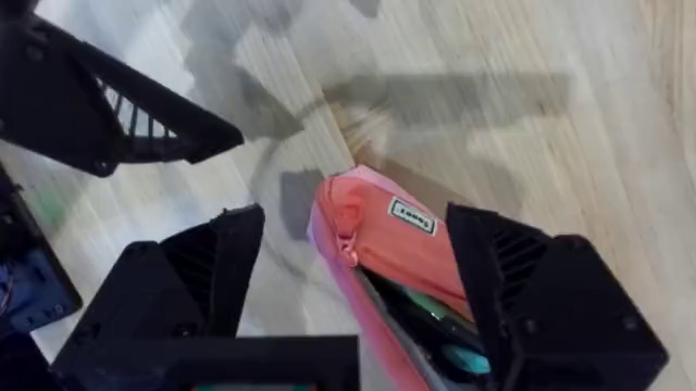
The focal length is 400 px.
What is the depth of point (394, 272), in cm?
23.3
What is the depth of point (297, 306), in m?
0.35
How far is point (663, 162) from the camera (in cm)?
29.6
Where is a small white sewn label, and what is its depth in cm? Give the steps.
Pixel: (402, 210)
Endpoints: (390, 204), (436, 227)
Apparent size = √((436 - 390)² + (227 - 204)²) = 51 px
Real size ≈ 3.7 cm
Depth = focal length · real size / apparent size = 400 · 3.7 / 51 = 29.0 cm
